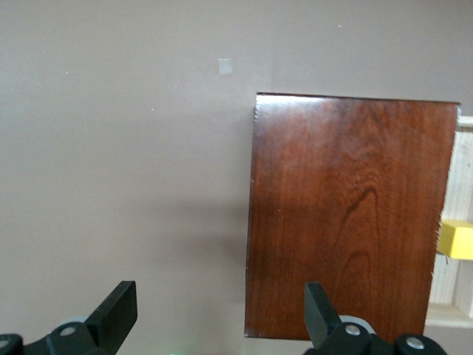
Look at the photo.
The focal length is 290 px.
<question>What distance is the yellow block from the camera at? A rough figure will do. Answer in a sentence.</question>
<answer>From the lens, the yellow block is about 17 inches away.</answer>
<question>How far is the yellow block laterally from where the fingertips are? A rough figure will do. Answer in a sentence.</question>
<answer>With respect to the gripper tips, the lateral displacement of the yellow block is 13 inches right.</answer>
